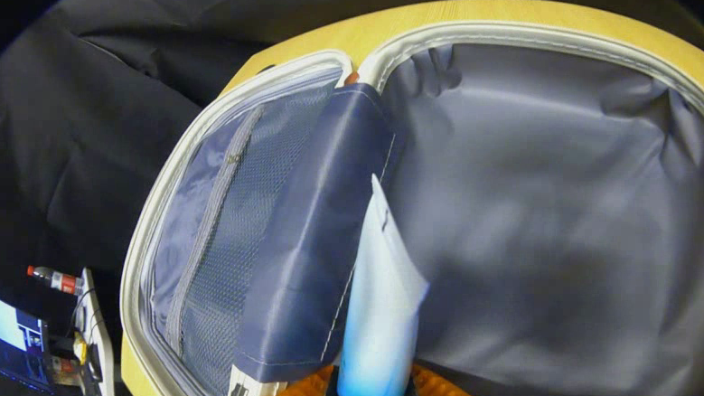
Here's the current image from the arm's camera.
- i need the depth for the spot at (437, 174)
I need it in millimetres. Format: JSON
- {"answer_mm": 163}
- i need the depth for the spot at (247, 348)
I need it in millimetres. Format: JSON
- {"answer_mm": 98}
- i need the depth for the spot at (279, 47)
I need it in millimetres. Format: JSON
- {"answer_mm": 427}
- i need the depth for the spot at (553, 391)
I need it in millimetres. Format: JSON
- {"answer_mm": 74}
- i need the depth for the spot at (601, 258)
I need it in millimetres. Format: JSON
- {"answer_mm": 98}
- i need the depth for the spot at (490, 116)
I need it in millimetres. Format: JSON
- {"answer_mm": 165}
- Is the spot at (251, 202) less than 90 mm from the camera? Format: JSON
- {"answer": false}
